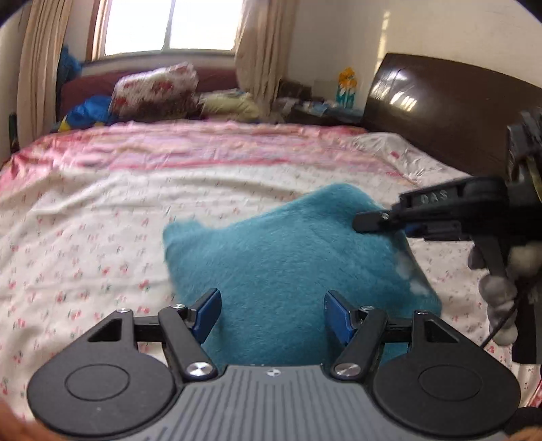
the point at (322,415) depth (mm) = 44
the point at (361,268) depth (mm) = 176
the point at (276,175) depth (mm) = 594
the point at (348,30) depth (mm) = 1500
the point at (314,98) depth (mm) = 1920
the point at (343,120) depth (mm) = 1436
